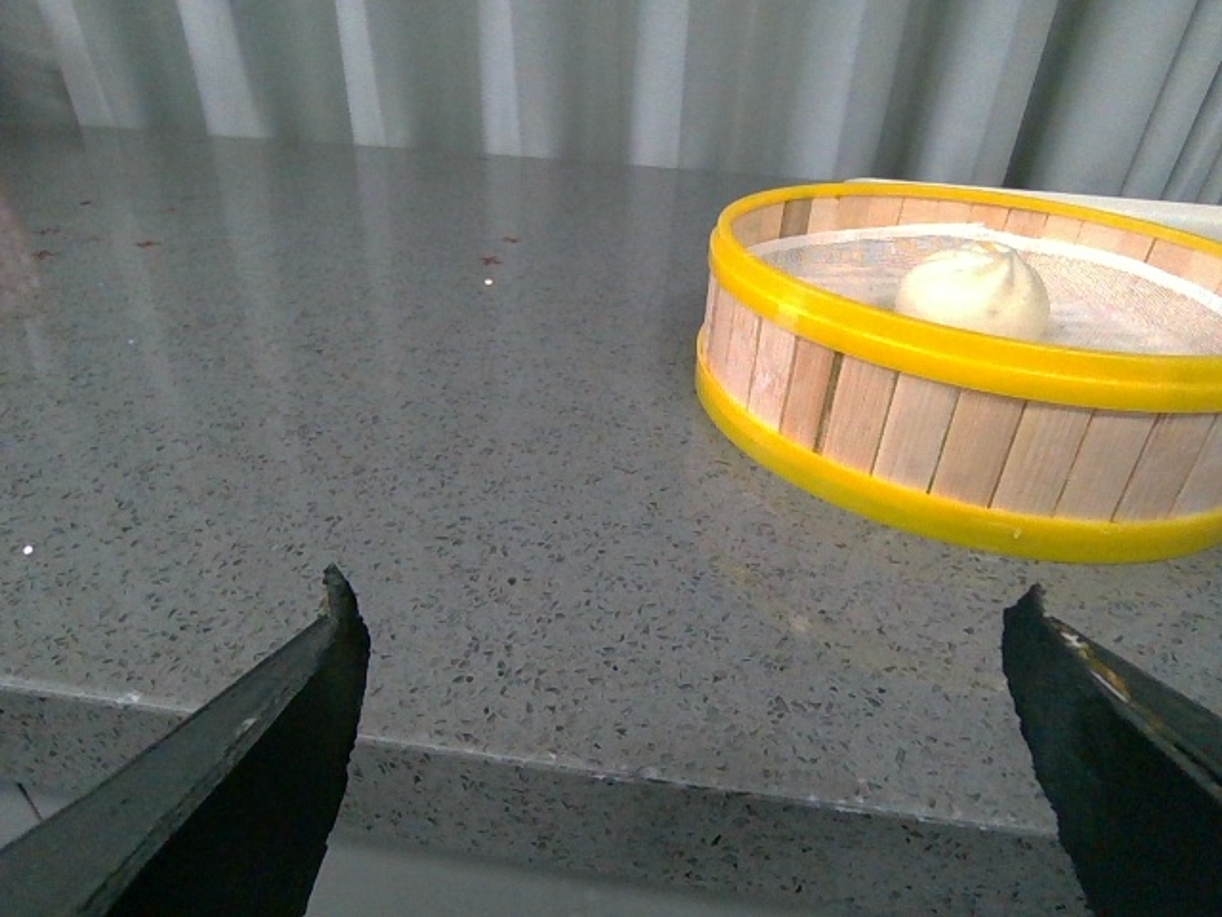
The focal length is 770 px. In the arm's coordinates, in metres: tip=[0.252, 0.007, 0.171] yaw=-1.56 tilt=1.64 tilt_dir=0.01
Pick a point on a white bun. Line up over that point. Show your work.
White bun: at (974, 291)
Spot straight below the gripper: below the image
Gap right in the image: about 0.129 m
Gap up in the image: about 0.203 m
Image right, in the arm's axes = (cos(yaw), sin(yaw)) = (cos(-1.56), sin(-1.56)) = (0.011, -1.000)
Image up, in the arm's axes = (-sin(yaw), cos(yaw)) = (1.000, 0.011)
Move = gap right * image right + gap up * image up = 0.129 * (0.011, -1.000) + 0.203 * (1.000, 0.011) = (0.204, -0.127) m
Goal = tip + move = (0.252, 0.007) + (0.204, -0.127) = (0.456, -0.120) m
Length of the move = sqrt(0.204^2 + (-0.127)^2) = 0.240 m
Lined up before moving (within 0.02 m)? 0.240 >= 0.02, so no
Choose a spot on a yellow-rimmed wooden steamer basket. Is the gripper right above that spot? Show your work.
Yellow-rimmed wooden steamer basket: at (917, 423)
Spot straight below the gripper: below the image
Gap right in the image: about 0.084 m
Gap up in the image: about 0.128 m
Image right, in the arm's axes = (cos(yaw), sin(yaw)) = (cos(-1.56), sin(-1.56)) = (0.011, -1.000)
Image up, in the arm's axes = (-sin(yaw), cos(yaw)) = (1.000, 0.011)
Move = gap right * image right + gap up * image up = 0.084 * (0.011, -1.000) + 0.128 * (1.000, 0.011) = (0.129, -0.083) m
Goal = tip + move = (0.252, 0.007) + (0.129, -0.083) = (0.381, -0.076) m
Length of the move = sqrt(0.129^2 + (-0.083)^2) = 0.153 m
Lined up (within 0.02 m)? 0.153 >= 0.02, so no
